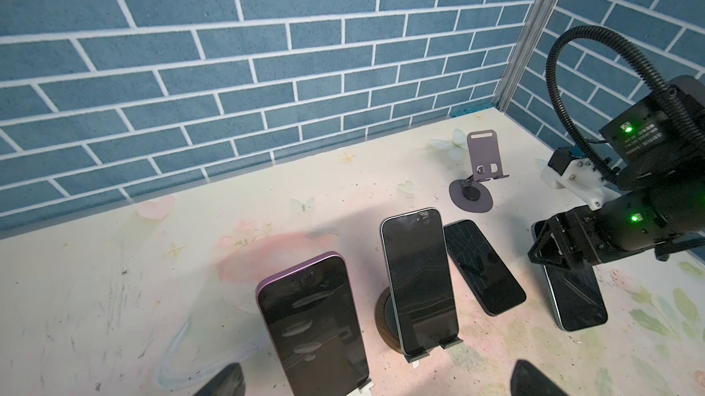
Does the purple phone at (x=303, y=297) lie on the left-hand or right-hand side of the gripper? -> left
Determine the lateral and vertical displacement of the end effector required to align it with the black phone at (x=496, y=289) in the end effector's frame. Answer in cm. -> right 17.4 cm; down 18.3 cm
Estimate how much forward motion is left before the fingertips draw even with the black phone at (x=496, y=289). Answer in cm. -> 24.0 cm
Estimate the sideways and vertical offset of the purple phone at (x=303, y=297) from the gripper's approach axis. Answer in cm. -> left 5.7 cm; down 6.2 cm
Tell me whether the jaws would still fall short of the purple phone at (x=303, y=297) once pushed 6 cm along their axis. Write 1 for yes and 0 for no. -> 1
